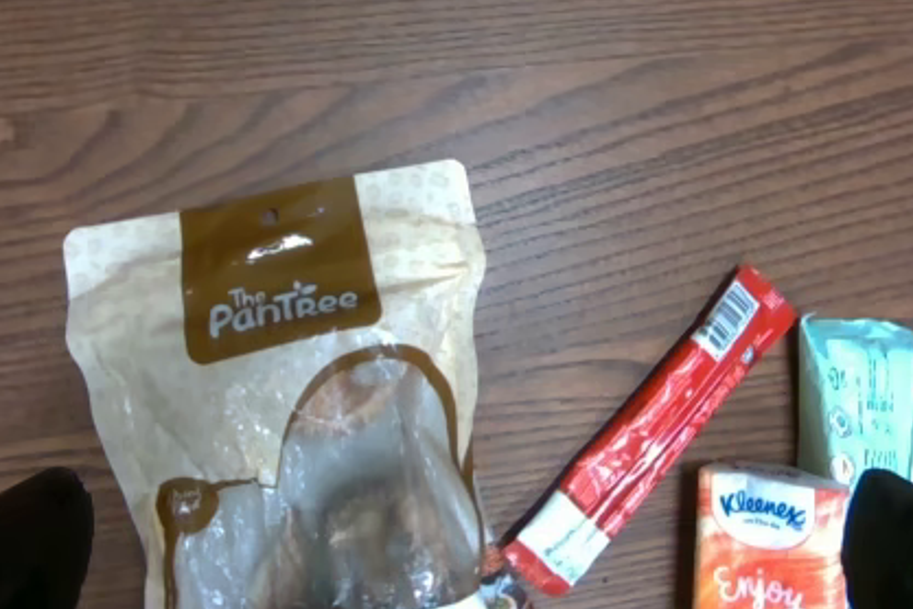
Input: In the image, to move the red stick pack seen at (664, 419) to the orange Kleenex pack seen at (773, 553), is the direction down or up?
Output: down
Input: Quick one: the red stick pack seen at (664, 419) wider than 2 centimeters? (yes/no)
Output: yes
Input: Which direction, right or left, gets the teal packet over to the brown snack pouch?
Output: left
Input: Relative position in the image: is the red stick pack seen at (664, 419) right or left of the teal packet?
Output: left
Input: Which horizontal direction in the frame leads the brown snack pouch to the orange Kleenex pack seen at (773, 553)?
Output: right
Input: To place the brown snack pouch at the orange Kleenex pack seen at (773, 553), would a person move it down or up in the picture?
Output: down
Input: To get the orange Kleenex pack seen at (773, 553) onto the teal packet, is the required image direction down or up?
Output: up
